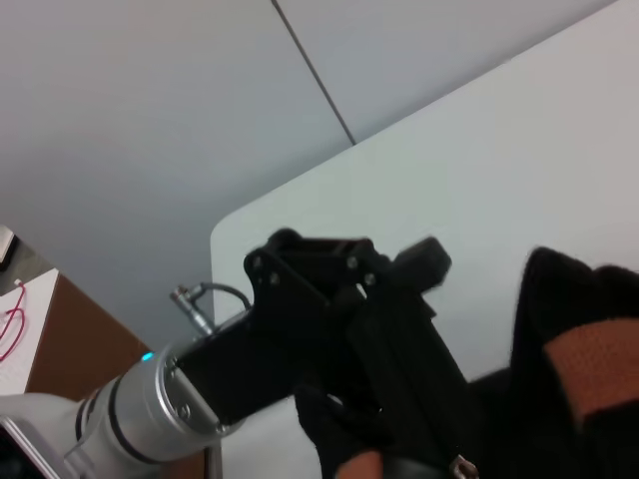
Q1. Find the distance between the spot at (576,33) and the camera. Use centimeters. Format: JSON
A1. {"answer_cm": 60.3}

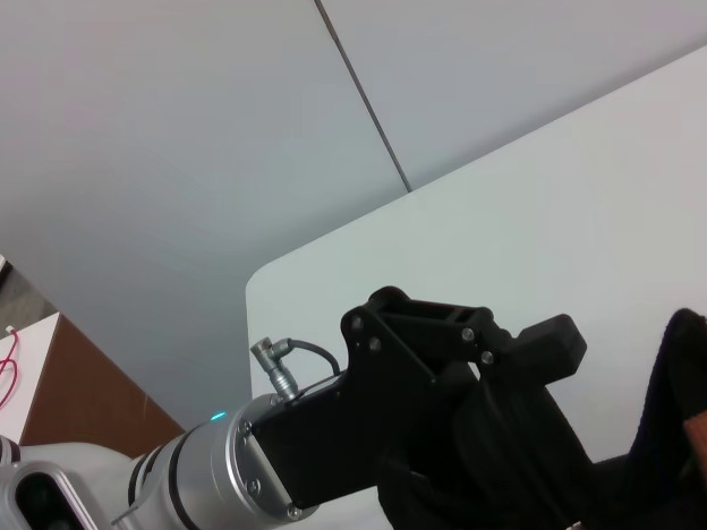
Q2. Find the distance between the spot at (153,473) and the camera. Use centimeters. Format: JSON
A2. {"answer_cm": 29.8}

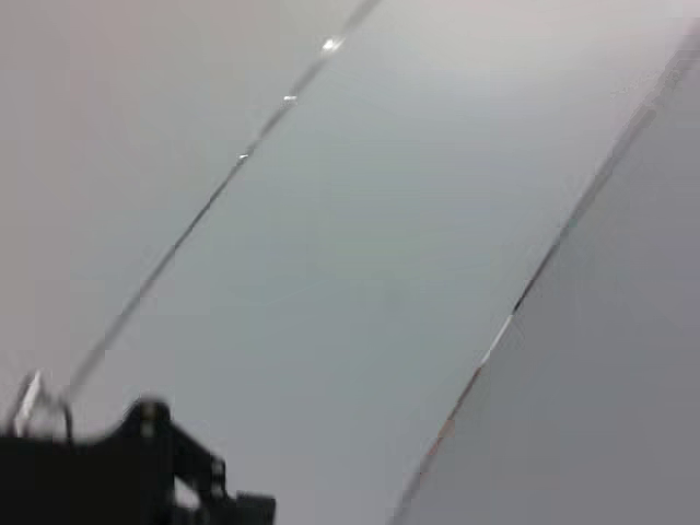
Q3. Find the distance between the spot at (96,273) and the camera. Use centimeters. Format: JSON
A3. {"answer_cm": 67.2}

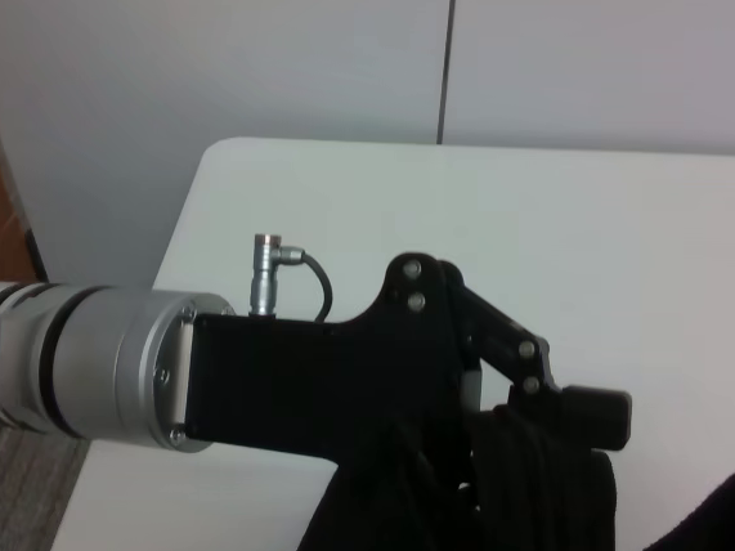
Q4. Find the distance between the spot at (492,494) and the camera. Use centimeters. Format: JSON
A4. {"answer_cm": 18.2}

